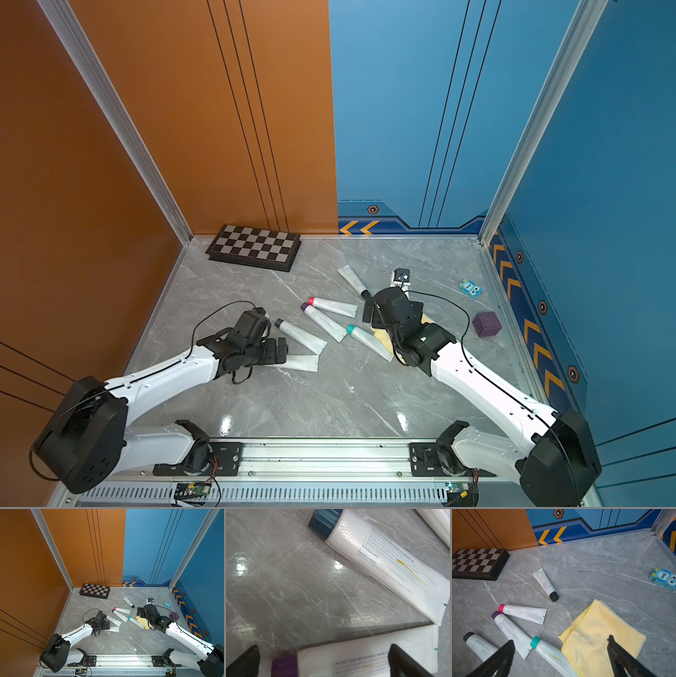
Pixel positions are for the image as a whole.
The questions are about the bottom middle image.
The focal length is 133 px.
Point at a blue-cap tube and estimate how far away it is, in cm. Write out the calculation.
Position in the image: (375, 558)
Edges: (370, 575), (394, 542)
Size in pixels = sqrt((394 - 370)^2 + (575 - 542)^2) = 41 px
Physical size ≈ 3.4 cm
Distance from the camera = focal length * physical size / size in pixels = 133 * 3.4 / 41 = 11.0 cm
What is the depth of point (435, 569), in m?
0.150
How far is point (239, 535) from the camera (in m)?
0.113
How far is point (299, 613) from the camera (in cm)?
12.1
